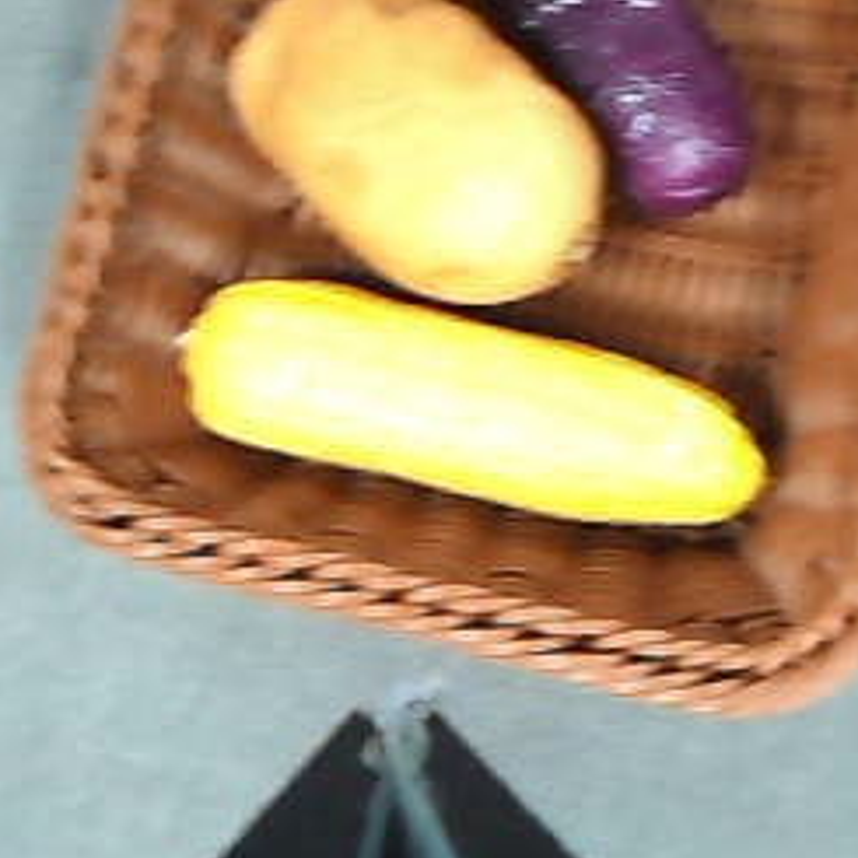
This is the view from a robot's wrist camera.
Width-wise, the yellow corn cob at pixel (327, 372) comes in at 3.8 cm.
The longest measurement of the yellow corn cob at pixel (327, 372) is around 13.1 cm.
